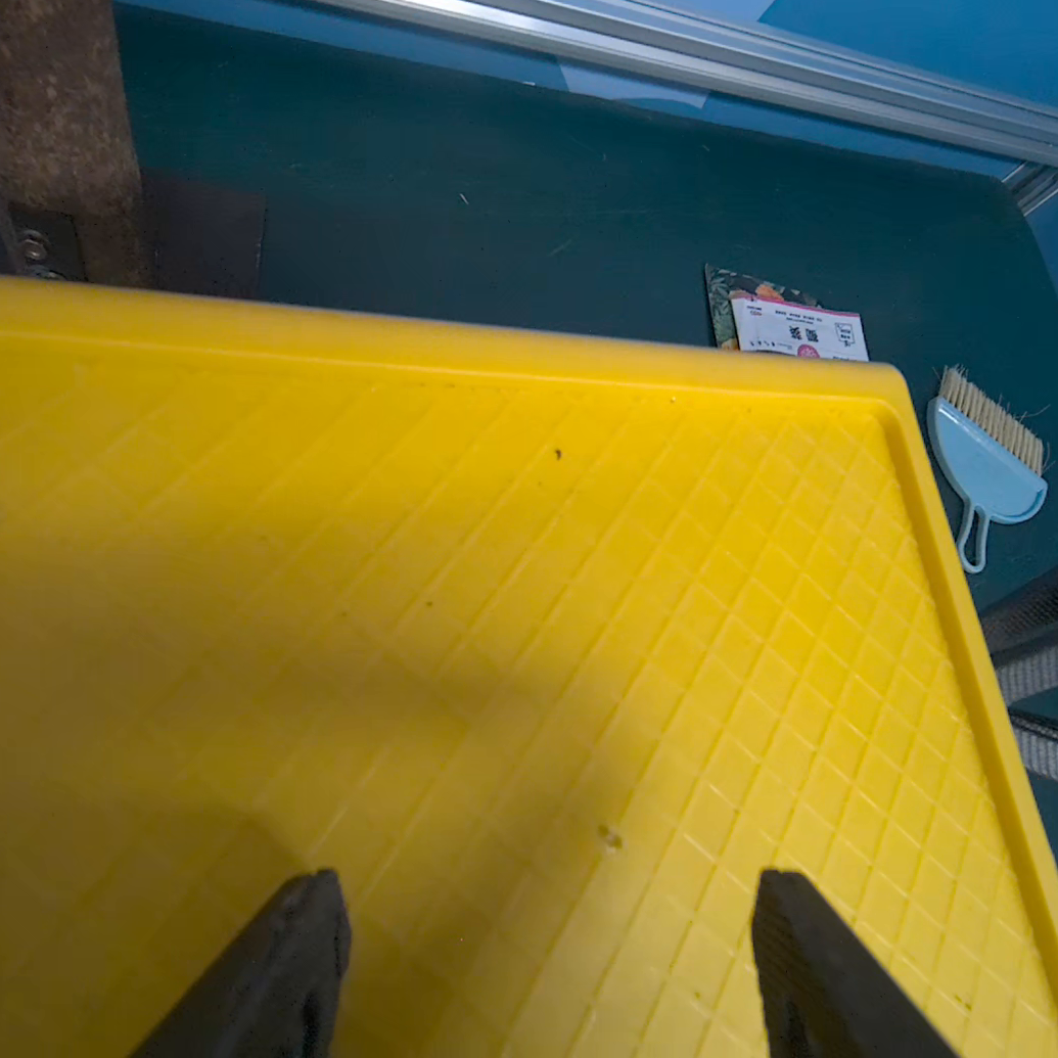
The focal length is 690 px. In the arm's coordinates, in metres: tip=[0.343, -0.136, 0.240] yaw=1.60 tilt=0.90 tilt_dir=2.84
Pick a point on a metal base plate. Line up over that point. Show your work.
Metal base plate: pixel (205, 221)
Spot straight below the gripper: (506, 848)
Error right in the picture ≈ -0.097 m
Error up in the picture ≈ 0.250 m
Picture right, in the arm's axes = (cos(yaw), sin(yaw)) = (cos(1.60), sin(1.60)) = (-0.029, 1.000)
Picture up, in the arm's axes = (-sin(yaw), cos(yaw)) = (-1.000, -0.029)
Move = error right × picture right + error up × picture up = -0.097 × (-0.029, 1.000) + 0.250 × (-1.000, -0.029) = (-0.247, -0.104) m
Target = tip + move = (0.343, -0.136) + (-0.247, -0.104) = (0.096, -0.240) m
Length of the move = √((-0.247)² + (-0.104)²) = 0.268 m
Already lined up (within 0.02 m)? 0.268 ≥ 0.02, so no
